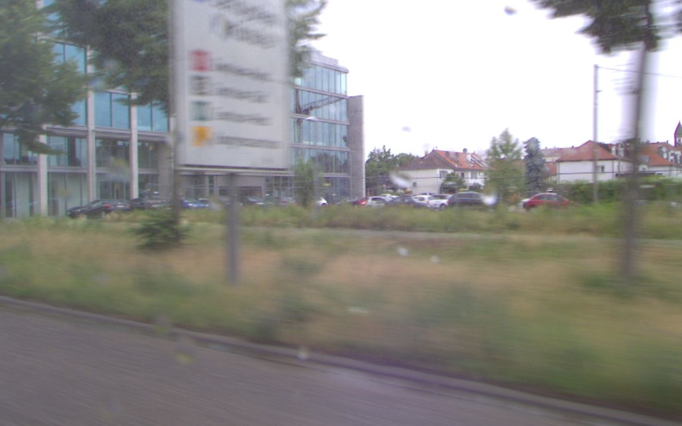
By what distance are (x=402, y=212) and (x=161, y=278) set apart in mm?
13383

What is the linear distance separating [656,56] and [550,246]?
5.78m

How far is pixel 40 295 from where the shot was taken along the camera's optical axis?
865 centimetres

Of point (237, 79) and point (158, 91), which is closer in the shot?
point (237, 79)

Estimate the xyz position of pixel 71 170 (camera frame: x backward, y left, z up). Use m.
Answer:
(-50.22, 23.40, 3.60)

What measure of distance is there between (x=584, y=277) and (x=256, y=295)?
16.2 ft

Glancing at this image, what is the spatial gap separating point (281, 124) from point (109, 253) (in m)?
6.03

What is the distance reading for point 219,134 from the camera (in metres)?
8.33

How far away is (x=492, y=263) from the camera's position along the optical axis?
420 inches

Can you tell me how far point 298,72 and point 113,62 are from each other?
14.6 feet

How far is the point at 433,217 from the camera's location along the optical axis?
66.1 feet

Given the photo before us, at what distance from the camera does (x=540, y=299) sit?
747cm

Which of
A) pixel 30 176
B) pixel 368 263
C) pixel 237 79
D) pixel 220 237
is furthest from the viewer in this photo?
pixel 30 176

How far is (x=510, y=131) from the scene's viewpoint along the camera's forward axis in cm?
3679

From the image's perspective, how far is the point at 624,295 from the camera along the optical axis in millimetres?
7343

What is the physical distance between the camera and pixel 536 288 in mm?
7933

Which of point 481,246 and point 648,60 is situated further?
point 481,246

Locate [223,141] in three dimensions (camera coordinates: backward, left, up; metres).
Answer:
(-8.38, 1.74, 1.02)

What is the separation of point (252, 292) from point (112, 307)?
5.96 ft

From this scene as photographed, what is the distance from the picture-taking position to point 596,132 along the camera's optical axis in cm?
3192

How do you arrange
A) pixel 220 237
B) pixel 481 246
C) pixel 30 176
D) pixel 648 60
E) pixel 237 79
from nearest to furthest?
pixel 648 60 < pixel 237 79 < pixel 481 246 < pixel 220 237 < pixel 30 176

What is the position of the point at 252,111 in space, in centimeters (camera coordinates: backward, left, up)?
(-887, 139, 155)

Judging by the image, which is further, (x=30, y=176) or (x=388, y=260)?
(x=30, y=176)
